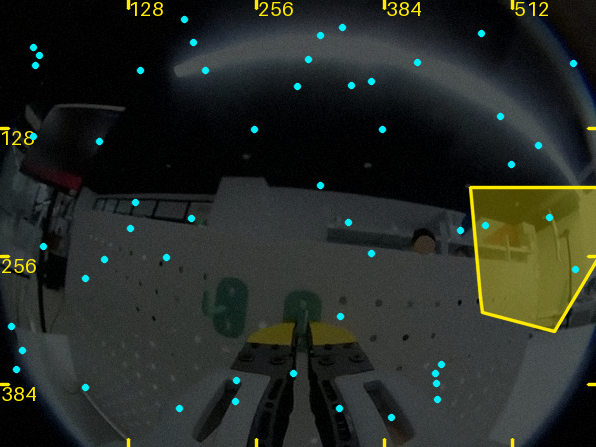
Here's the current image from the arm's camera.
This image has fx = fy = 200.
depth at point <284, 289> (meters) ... 0.13
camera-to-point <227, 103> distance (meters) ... 1.70
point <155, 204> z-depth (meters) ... 3.68
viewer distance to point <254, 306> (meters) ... 0.13
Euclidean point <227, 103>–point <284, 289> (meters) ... 2.25
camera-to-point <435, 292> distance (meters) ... 0.12
